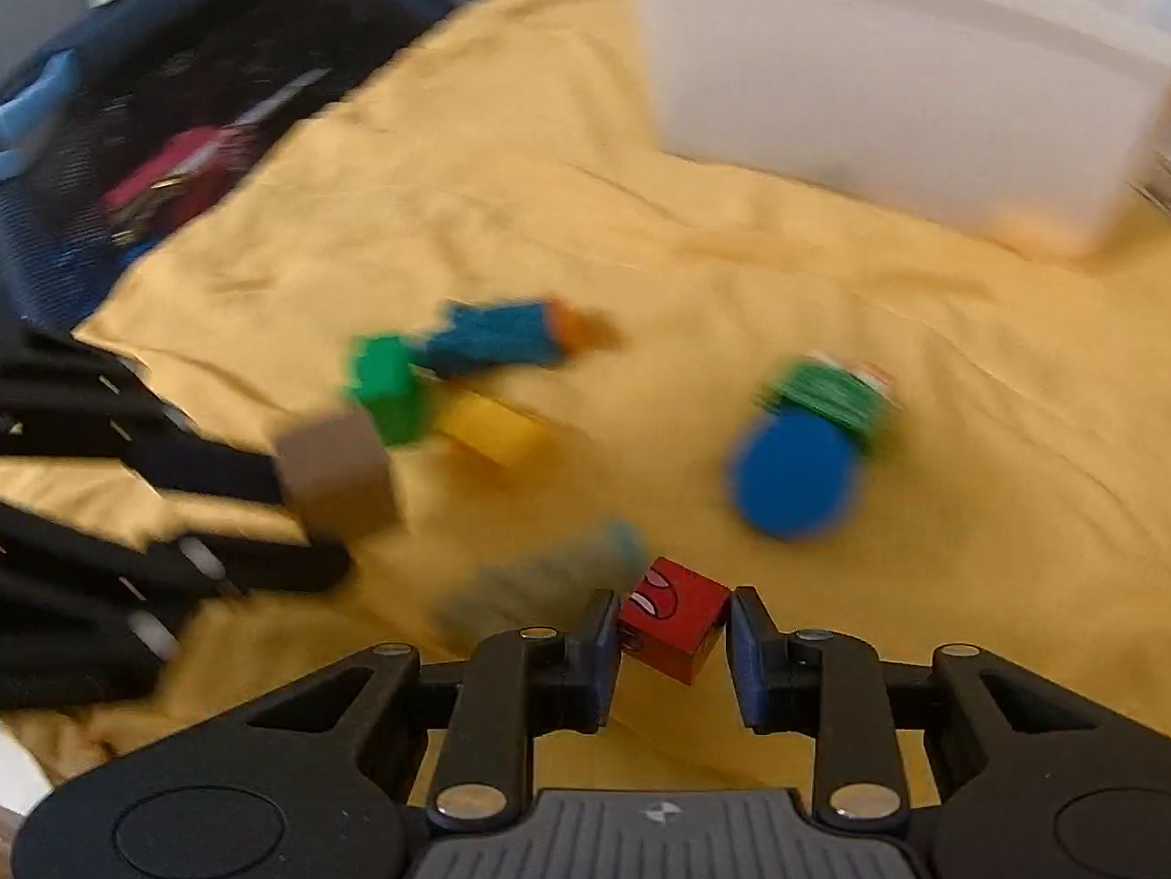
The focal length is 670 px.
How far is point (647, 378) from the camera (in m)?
0.249
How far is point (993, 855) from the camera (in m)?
0.045
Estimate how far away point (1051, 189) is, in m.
0.252
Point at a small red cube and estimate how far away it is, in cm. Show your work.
Pixel: (676, 618)
Edges: (648, 665), (694, 571)
Size in the image = √((694 − 648)² + (665 − 571)²) = 105 px
Physical size ≈ 2.3 cm
Distance from the camera = focal length × physical size ÷ size in the image = 670 × 2.3 ÷ 105 = 14.7 cm
